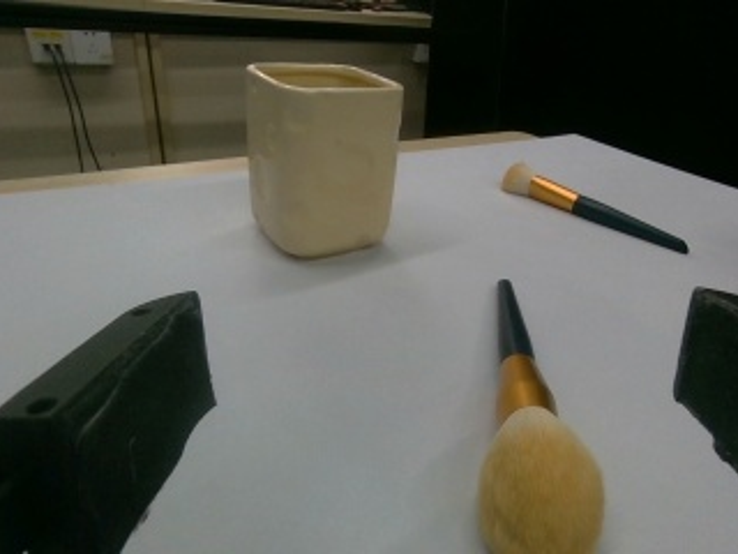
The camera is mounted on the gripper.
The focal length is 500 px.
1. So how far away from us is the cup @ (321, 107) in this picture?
Depth: 27.7cm.
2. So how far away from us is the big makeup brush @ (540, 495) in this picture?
Depth: 15.1cm.
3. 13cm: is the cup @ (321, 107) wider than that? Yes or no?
No.
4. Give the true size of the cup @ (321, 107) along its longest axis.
I'd put the cup @ (321, 107) at 13.4cm.
